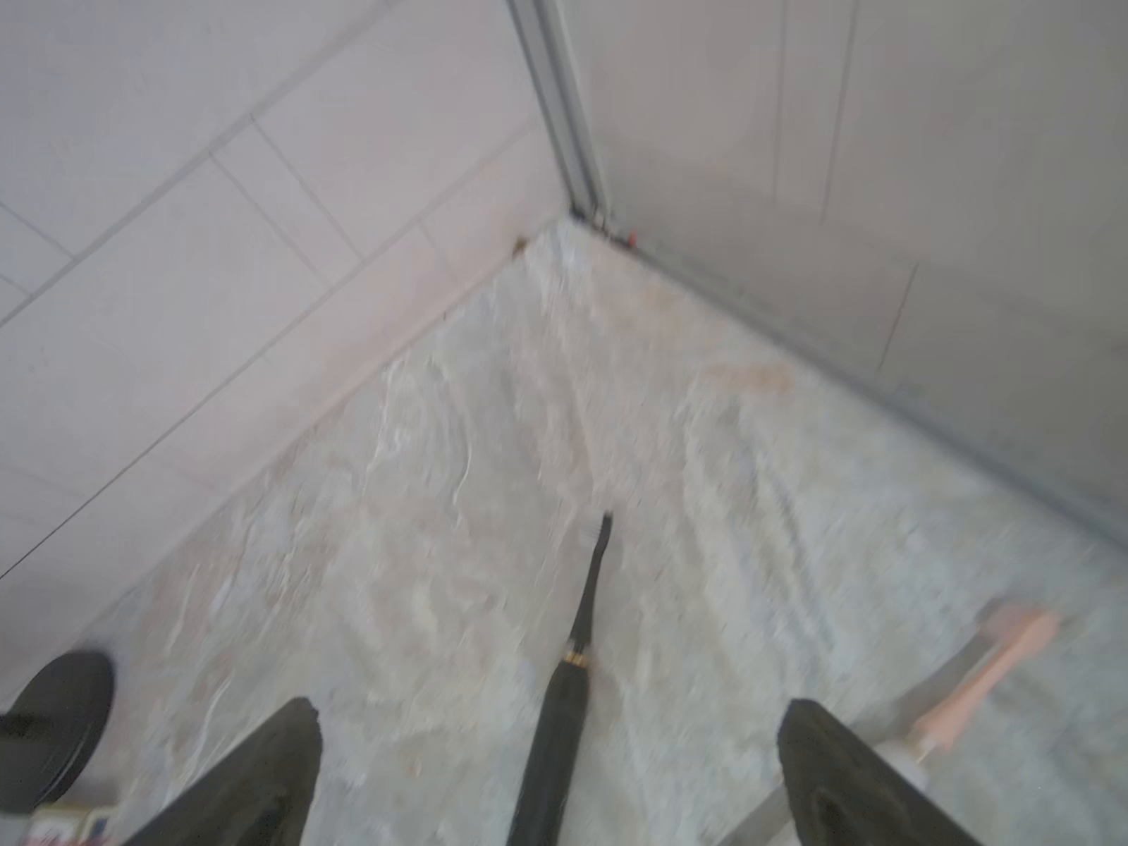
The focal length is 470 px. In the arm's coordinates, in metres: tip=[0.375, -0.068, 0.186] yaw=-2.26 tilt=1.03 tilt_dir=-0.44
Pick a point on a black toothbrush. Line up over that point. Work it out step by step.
Black toothbrush: at (543, 791)
Where the gripper would land: (689, 732)
Gap right in the picture ≈ -0.071 m
Gap up in the picture ≈ -0.024 m
Picture right, in the arm's axes = (cos(yaw), sin(yaw)) = (cos(-2.26), sin(-2.26)) = (-0.636, -0.772)
Picture up, in the arm's axes = (-sin(yaw), cos(yaw)) = (0.772, -0.636)
Move = gap right × picture right + gap up × picture up = -0.071 × (-0.636, -0.772) + (-0.024) × (0.772, -0.636) = (0.027, 0.070) m
Target = tip + move = (0.375, -0.068) + (0.027, 0.070) = (0.402, 0.002) m
Length of the move = √(0.027² + 0.070²) = 0.075 m
Lined up already (within 0.02 m)? 0.075 ≥ 0.02, so no
